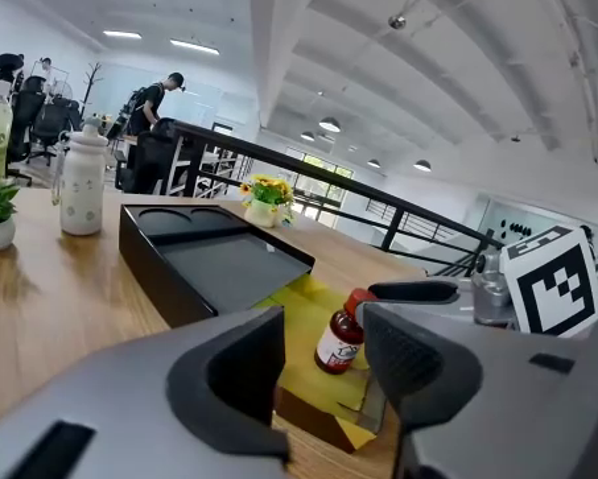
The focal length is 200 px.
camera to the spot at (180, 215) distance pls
The range from the camera to the spot at (180, 215) is 12.1 inches.
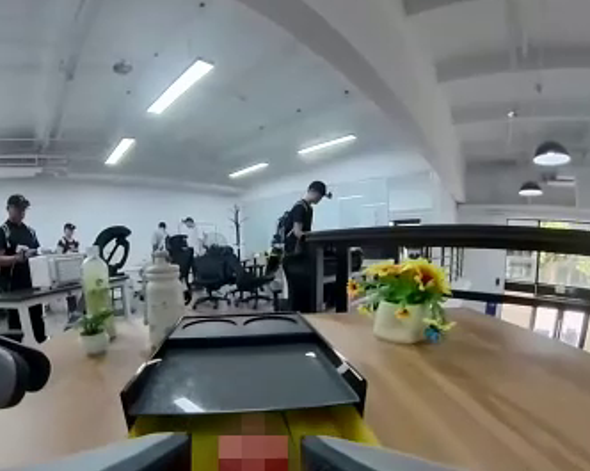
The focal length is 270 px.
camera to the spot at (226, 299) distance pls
The range from the camera to the spot at (226, 299) is 169.9 inches.
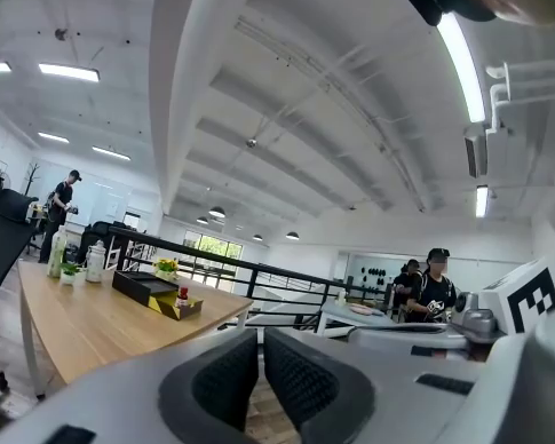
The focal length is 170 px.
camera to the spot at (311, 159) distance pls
The range from the camera to the spot at (311, 159) is 164.1 inches.
